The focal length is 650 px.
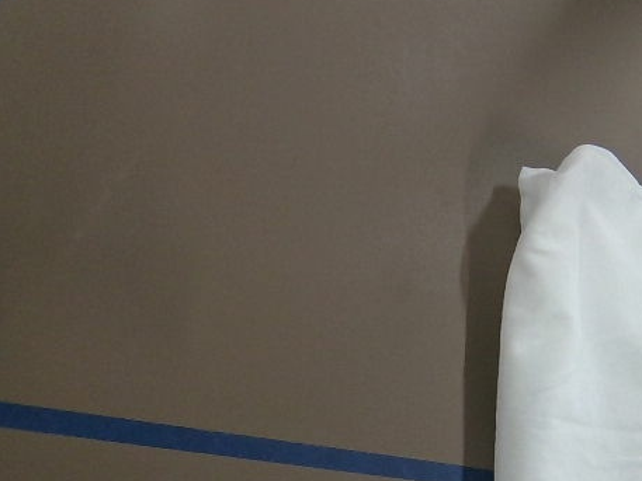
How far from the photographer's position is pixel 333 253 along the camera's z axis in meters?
0.326

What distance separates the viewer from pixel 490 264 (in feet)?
1.148

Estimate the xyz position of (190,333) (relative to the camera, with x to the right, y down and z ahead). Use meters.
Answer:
(-0.059, 0.042, 0.296)

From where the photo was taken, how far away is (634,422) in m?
0.337

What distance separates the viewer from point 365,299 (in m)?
0.324

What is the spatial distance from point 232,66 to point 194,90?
2.5 centimetres

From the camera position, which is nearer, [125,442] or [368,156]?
[125,442]

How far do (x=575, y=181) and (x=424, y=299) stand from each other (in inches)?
4.00

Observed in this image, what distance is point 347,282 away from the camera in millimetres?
324

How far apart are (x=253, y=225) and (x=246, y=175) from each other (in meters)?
0.026

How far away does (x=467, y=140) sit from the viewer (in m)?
0.370

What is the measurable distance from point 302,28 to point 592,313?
8.63 inches

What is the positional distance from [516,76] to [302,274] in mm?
188

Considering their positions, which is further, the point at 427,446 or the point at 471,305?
the point at 471,305

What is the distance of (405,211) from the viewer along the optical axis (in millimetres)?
345

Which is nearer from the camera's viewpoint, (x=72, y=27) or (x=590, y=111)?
(x=72, y=27)

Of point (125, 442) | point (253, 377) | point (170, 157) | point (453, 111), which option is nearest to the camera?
point (125, 442)

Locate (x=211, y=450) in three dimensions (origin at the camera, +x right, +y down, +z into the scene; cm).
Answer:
(-4.7, 9.1, 28.2)

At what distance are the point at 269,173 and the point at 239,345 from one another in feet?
0.289

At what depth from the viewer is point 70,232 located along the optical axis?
0.295m

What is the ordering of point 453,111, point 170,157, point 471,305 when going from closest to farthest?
point 170,157, point 471,305, point 453,111

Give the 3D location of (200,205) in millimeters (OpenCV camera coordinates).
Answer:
(-57, -16, 315)

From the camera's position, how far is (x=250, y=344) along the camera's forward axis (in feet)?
0.988
